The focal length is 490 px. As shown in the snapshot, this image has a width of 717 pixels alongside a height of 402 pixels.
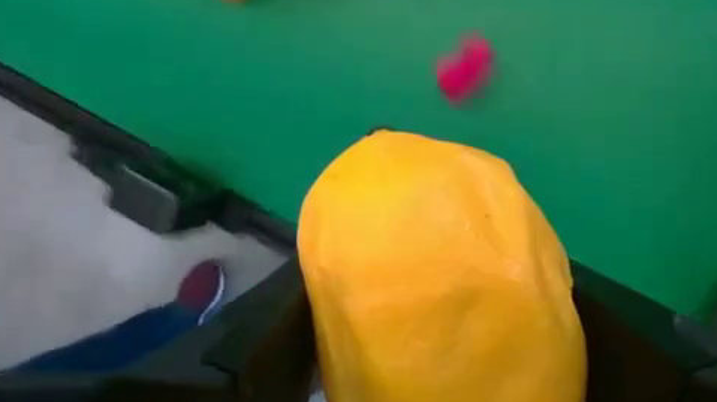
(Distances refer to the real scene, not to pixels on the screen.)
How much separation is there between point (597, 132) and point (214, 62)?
0.230m

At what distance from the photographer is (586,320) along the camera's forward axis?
3.15 inches

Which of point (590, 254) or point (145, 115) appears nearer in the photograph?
point (590, 254)

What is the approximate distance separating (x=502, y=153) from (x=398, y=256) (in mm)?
205

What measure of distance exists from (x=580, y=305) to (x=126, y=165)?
269 millimetres

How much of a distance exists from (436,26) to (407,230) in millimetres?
219

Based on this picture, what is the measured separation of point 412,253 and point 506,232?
0.64 inches

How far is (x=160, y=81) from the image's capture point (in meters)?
0.318

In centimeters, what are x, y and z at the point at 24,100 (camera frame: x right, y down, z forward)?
(-22.2, -6.7, 33.4)

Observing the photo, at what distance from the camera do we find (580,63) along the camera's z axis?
0.251 m

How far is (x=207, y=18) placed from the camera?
0.999ft

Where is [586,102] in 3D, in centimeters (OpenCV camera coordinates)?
(12.3, -5.3, 25.3)

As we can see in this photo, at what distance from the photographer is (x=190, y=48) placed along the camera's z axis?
31.0 centimetres

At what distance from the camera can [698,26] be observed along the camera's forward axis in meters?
0.234

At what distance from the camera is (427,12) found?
0.883ft

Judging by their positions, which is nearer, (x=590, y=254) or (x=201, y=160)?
(x=590, y=254)

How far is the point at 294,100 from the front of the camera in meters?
0.296

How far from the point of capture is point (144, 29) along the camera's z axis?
1.039ft

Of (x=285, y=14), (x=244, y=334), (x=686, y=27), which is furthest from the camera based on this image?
(x=285, y=14)

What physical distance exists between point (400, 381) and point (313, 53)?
246 millimetres

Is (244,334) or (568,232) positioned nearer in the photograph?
(244,334)

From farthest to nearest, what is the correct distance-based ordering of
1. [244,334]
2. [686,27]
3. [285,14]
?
[285,14]
[686,27]
[244,334]

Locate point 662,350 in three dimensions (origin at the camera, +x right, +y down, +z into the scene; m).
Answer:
(0.039, 0.019, 0.059)
